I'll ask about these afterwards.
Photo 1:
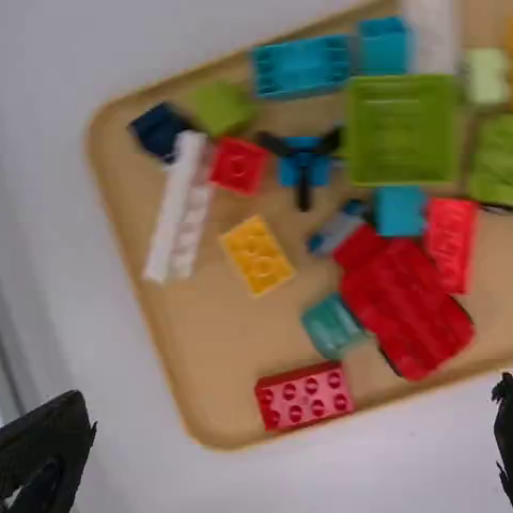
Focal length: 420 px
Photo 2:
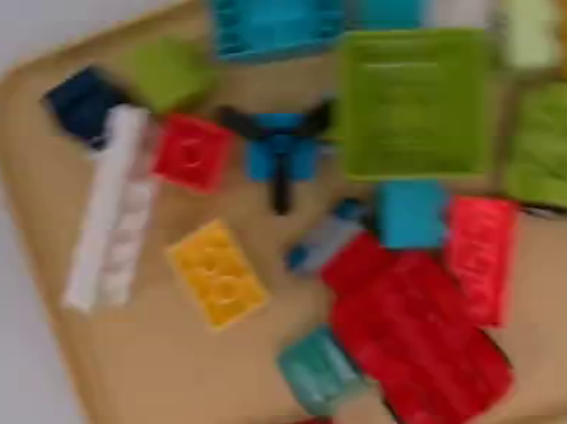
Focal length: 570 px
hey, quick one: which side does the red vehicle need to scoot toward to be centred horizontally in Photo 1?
left

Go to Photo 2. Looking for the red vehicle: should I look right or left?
right

